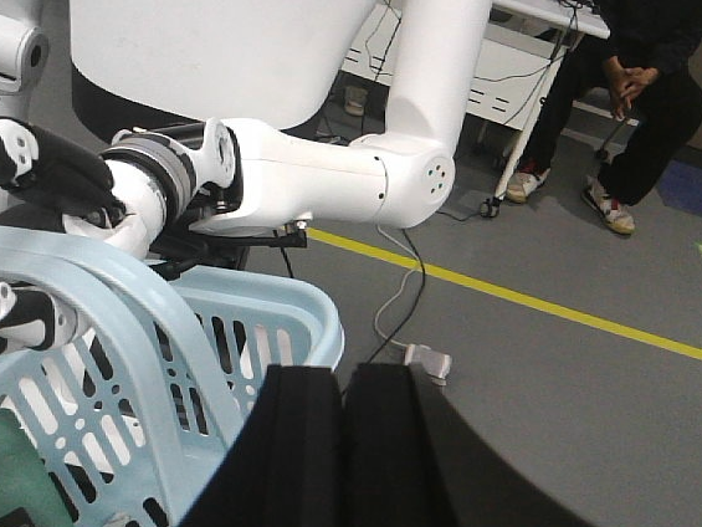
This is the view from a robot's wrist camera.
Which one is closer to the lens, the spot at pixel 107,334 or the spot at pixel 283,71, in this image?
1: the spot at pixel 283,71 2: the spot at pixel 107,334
2
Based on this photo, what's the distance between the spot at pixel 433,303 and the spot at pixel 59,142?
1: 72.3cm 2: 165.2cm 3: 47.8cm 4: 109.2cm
2
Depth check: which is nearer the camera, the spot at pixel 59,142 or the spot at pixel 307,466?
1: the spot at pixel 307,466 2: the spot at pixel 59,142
1
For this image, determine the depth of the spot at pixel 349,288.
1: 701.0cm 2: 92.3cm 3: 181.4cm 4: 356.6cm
3
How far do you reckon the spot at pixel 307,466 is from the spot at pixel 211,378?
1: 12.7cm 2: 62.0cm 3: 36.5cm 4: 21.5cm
4
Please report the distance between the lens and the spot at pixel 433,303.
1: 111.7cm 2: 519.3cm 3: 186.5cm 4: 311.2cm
3
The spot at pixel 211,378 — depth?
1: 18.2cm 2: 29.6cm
2
